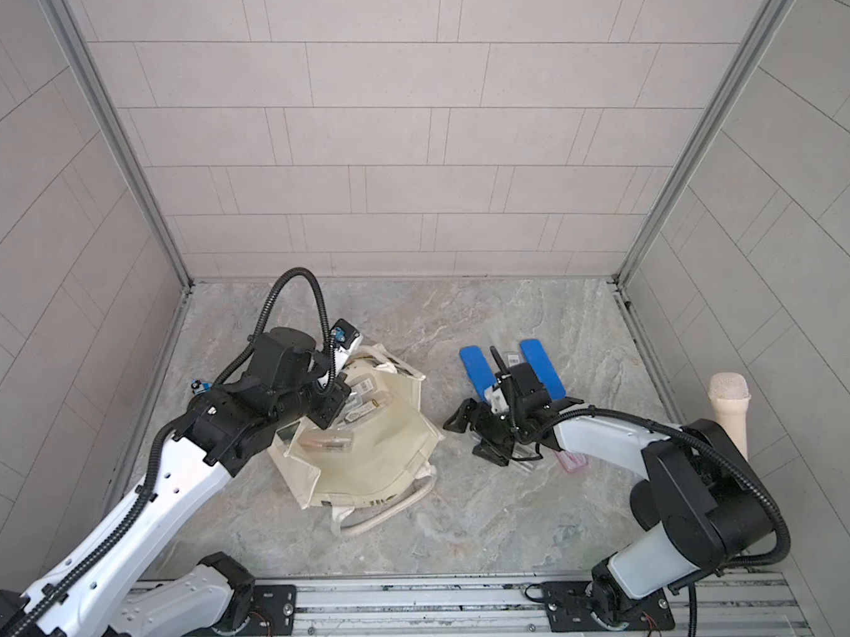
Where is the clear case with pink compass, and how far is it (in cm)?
(313, 441), 88.2 cm
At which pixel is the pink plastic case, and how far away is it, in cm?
(569, 461), 88.1 cm
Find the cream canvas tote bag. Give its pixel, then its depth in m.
(373, 464), 0.832 m
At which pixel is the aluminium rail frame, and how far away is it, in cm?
(489, 627), 72.5 cm
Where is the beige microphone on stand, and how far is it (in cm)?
(729, 393), 64.0 cm
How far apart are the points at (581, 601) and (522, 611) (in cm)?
9.4
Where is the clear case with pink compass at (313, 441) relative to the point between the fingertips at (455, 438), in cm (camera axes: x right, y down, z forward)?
-27.6, 0.1, -1.9
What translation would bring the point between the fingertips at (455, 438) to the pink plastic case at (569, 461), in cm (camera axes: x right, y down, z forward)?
21.5, 3.8, -2.0
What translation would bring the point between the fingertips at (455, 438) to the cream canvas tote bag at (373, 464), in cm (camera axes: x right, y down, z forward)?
-15.8, 2.9, -6.9
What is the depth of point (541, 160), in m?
0.995
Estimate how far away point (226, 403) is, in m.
0.490
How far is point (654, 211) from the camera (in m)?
1.074
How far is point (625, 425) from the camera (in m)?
0.562
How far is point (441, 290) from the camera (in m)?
1.195
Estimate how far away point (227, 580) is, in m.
0.624
